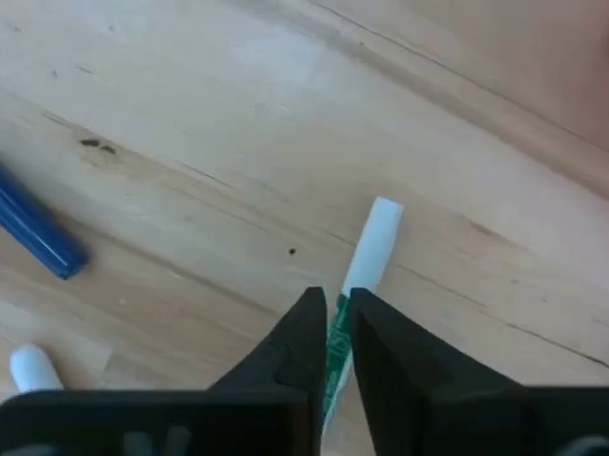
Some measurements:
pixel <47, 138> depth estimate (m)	0.120
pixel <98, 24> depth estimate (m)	0.115
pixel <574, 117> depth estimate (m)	0.117
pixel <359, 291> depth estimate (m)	0.103
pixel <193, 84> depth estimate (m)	0.117
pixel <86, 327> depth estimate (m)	0.128
